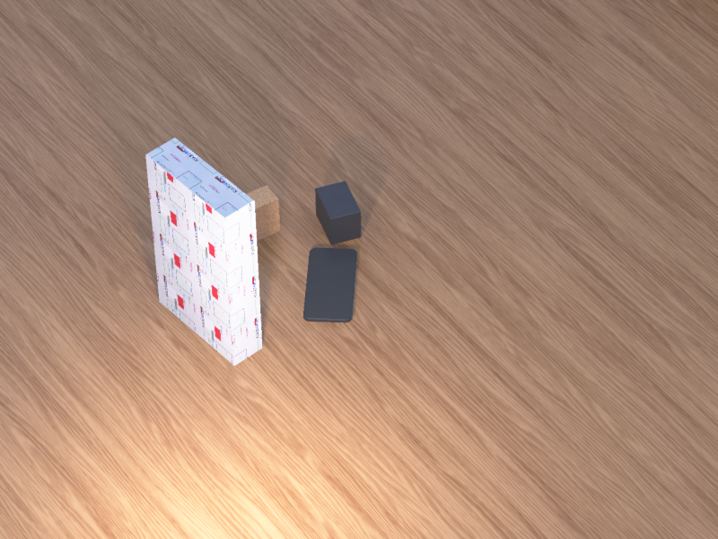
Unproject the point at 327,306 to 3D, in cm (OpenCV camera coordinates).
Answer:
(-5.0, 5.9, 406.4)

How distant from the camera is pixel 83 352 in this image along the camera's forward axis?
13.160 ft

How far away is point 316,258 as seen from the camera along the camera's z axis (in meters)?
4.14

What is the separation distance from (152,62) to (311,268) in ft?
1.93

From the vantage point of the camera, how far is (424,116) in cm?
438.8

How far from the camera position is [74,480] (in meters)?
3.83

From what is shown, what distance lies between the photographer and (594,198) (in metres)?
4.24

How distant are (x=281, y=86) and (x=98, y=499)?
95.0cm

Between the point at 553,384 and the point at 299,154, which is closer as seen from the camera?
the point at 553,384

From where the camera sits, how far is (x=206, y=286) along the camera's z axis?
154.42 inches

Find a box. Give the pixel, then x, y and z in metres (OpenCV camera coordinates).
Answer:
(205, 250), at (-0.230, -0.029, 3.865)

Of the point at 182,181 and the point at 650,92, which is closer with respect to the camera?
the point at 182,181

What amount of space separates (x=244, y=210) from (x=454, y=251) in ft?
1.63

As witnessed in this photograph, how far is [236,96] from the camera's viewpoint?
4.43m

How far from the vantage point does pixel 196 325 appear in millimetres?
4023

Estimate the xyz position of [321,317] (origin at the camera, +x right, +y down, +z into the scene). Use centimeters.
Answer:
(-5.8, 7.5, 404.7)

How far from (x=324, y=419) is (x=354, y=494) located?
154 millimetres

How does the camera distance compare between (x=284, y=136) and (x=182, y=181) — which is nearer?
(x=182, y=181)
